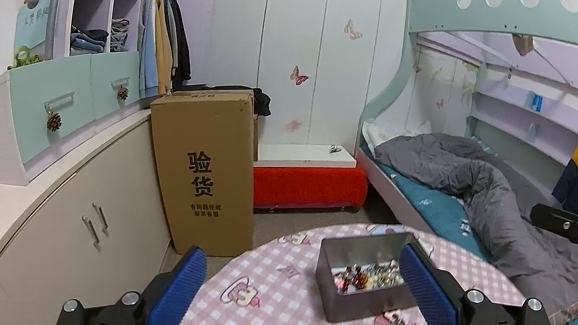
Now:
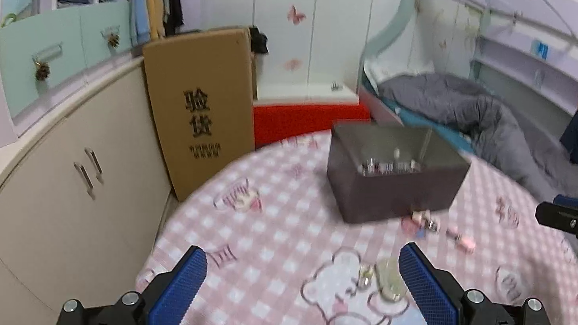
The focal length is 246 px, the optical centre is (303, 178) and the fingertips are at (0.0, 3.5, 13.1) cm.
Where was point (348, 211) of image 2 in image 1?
[331, 313]
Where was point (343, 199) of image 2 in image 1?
[327, 301]
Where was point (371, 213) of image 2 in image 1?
[350, 313]
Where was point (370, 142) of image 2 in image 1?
[355, 247]
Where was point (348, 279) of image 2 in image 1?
out of view
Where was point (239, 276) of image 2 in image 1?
out of view
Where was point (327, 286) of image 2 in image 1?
out of view
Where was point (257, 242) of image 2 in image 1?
out of view
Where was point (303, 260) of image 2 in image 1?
out of view
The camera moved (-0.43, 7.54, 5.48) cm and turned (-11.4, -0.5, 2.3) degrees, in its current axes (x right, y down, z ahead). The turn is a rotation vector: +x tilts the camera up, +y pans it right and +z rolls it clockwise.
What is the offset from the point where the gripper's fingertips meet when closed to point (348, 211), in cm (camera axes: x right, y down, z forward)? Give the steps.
Match in image 1: (331, 313)
Lens distortion: too large to triangulate
Depth ≈ 23.4 cm
Right of the camera = (x − centre x) × depth ÷ focal length = (348 − 303) × 23.4 ÷ 246 = 4.3 cm
Down from the camera = (y − centre y) × depth ÷ focal length = (211 − 178) × 23.4 ÷ 246 = 3.1 cm
From the fingertips = (right, down, depth) − fingertips = (4.3, 3.1, 23.4) − (0.0, 3.5, 13.1) = (4.3, -0.4, 10.3) cm
Is that point where the fingertips would close? no
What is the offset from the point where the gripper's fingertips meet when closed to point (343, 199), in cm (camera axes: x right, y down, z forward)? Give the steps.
Match in image 1: (327, 301)
Lens distortion: too large to triangulate
Depth ≈ 24.6 cm
Right of the camera = (x − centre x) × depth ÷ focal length = (343 − 303) × 24.6 ÷ 246 = 4.0 cm
Down from the camera = (y − centre y) × depth ÷ focal length = (199 − 178) × 24.6 ÷ 246 = 2.1 cm
From the fingertips = (right, down, depth) − fingertips = (4.0, 2.1, 24.6) − (0.0, 3.5, 13.1) = (4.0, -1.4, 11.5) cm
Is that point where the fingertips would close? no
